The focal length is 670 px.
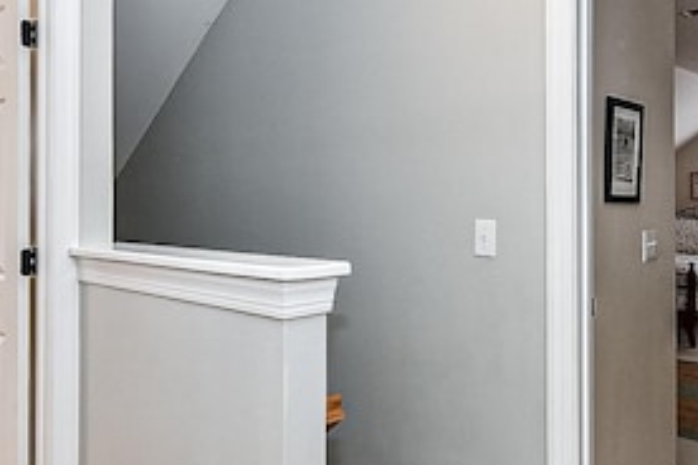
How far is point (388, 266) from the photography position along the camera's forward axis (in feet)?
8.67

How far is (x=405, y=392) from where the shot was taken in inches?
101

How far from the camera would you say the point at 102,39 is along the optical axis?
2.19 metres

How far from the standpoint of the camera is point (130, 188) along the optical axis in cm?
429

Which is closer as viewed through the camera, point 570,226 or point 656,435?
point 570,226

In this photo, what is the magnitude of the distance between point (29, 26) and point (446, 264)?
64.3 inches

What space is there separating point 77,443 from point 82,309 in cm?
43

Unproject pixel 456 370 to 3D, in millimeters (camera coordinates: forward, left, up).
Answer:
(2393, -364, -475)

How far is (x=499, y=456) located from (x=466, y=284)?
22.4 inches

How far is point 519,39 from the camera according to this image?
2.17 metres

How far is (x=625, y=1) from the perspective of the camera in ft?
8.75

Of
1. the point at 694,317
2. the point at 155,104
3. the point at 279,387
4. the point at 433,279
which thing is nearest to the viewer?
the point at 279,387

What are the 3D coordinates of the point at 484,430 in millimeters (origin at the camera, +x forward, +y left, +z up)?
(2315, -443, -660)

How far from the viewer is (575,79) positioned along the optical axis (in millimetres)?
2057

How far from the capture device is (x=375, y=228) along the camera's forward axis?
2.68 metres

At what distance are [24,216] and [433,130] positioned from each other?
4.72ft

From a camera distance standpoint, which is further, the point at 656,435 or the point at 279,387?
the point at 656,435

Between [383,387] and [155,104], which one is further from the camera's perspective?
[155,104]

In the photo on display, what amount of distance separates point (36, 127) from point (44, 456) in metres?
1.07

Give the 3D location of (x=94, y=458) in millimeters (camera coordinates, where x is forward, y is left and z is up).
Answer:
(2066, 798, -702)

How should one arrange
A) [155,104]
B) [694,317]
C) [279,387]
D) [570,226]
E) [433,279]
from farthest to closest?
[694,317], [155,104], [433,279], [570,226], [279,387]

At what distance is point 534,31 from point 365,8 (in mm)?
796

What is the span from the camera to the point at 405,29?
99.2 inches
